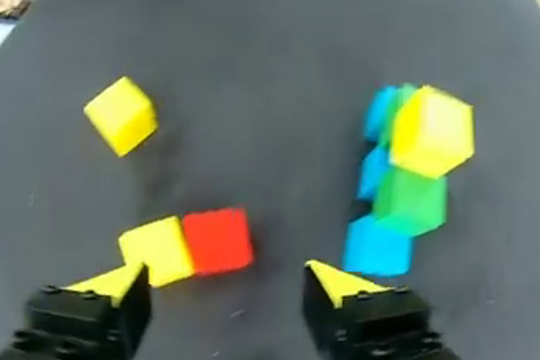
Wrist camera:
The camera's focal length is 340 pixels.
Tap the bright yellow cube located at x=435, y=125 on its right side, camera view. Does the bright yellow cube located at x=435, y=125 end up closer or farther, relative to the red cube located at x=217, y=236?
closer
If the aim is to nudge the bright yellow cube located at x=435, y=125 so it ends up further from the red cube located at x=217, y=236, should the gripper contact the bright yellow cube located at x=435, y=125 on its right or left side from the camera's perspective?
left
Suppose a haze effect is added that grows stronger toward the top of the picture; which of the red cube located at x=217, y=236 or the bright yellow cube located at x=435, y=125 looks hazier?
the bright yellow cube
